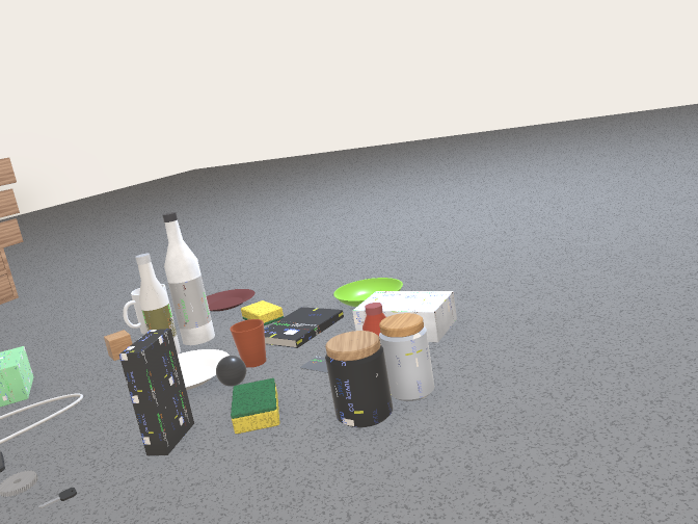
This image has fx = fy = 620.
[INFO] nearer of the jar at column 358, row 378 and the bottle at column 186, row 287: the jar
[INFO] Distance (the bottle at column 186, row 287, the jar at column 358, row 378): 0.60 metres
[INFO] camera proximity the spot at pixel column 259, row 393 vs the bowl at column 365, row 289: the spot at pixel column 259, row 393
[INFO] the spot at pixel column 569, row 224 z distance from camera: 1.88 metres
